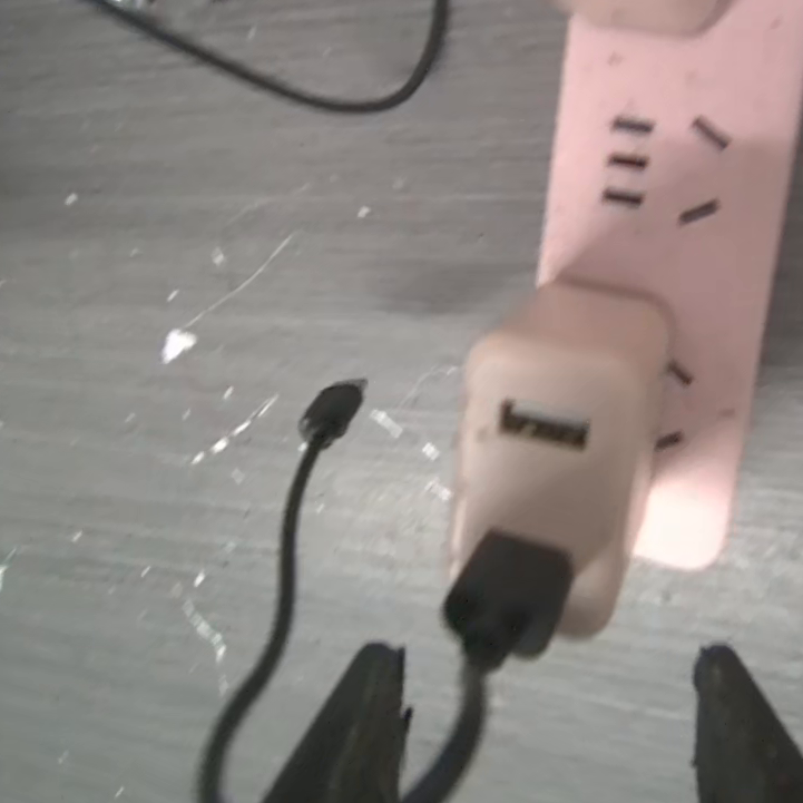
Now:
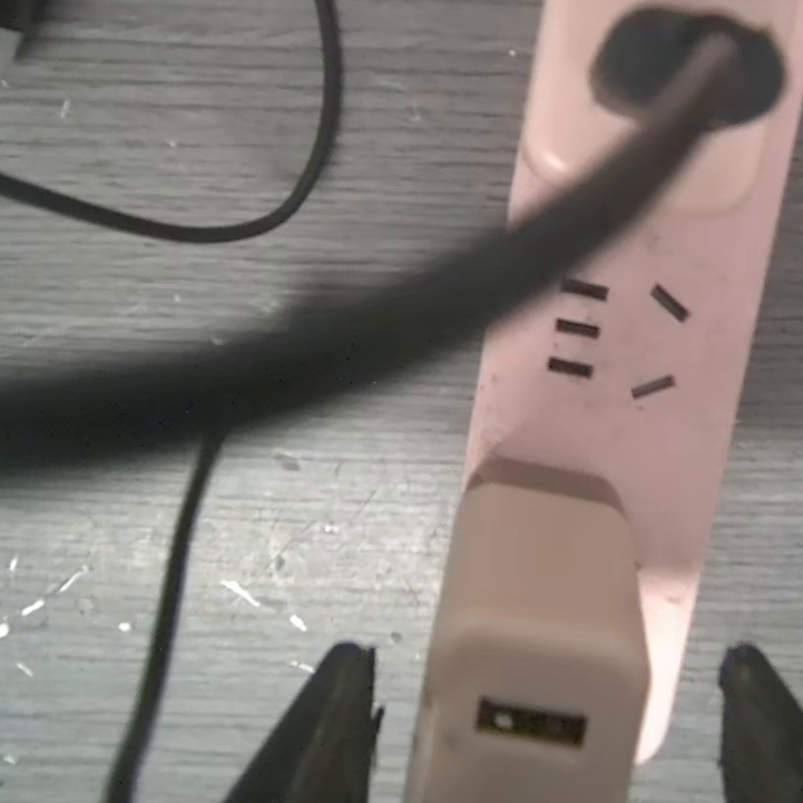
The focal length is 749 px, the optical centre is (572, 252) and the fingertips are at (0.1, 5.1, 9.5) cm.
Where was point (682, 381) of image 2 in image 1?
[725, 205]
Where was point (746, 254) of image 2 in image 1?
[780, 82]
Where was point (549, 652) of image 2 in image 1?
[559, 368]
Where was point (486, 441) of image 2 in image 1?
[554, 265]
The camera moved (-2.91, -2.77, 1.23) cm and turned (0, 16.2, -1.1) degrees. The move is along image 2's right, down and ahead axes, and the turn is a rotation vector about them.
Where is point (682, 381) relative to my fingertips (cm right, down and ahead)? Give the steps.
Same point in image 1: (725, 205)
Lens distortion: small
Corrected for the turn = (725, 205) rotated by (0, -16.2, 1.1) degrees = (512, 207)
Disparity in y = 207 - 381 = -174 px
Pixels from centre = 207 - 252 = -45 px
Depth = (focal length × move down - pixels from centre × move ahead) / disparity = (749 × (-2.77) - (-45) × 1.23) / (-174) = (-2074.73 - (-55.35)) / (-174) = -2019.38 / (-174) = 11.6 cm
Right of the camera = (x - centre x) × depth / focal length = (682 - 572) × 11.6 / 749 = 1.7 cm
Down from the camera = (y - centre y) × depth / focal length = (381 - 252) × 11.6 / 749 = 2.0 cm
From the fingertips = (right, down, depth) - fingertips = (1.7, 2.0, 11.6) - (0.1, 5.1, 9.5) = (1.6, -3.1, 2.1) cm
Between the fingers? no
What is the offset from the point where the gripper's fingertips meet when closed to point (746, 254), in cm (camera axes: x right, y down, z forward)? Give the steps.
Same point in image 1: (780, 82)
Lens distortion: small
Corrected for the turn = (780, 82) rotated by (0, -16.2, 1.1) degrees = (566, 90)
Disparity in x = 566 - 746 = -180 px
Pixels from centre = 566 - 572 = -6 px
Depth = (focal length × move right - pixels from centre × move ahead) / disparity = (749 × (-2.91) - (-6) × 1.23) / (-180) = (-2179.59 - (-7.38)) / (-180) = -2172.21 / (-180) = 12.1 cm
Right of the camera = (x - centre x) × depth / focal length = (746 - 572) × 12.1 / 749 = 2.8 cm
Down from the camera = (y - centre y) × depth / focal length = (254 - 252) × 12.1 / 749 = 0.0 cm
From the fingertips = (right, down, depth) - fingertips = (2.8, 0.0, 12.1) - (0.1, 5.1, 9.5) = (2.7, -5.1, 2.6) cm
Between the fingers? no
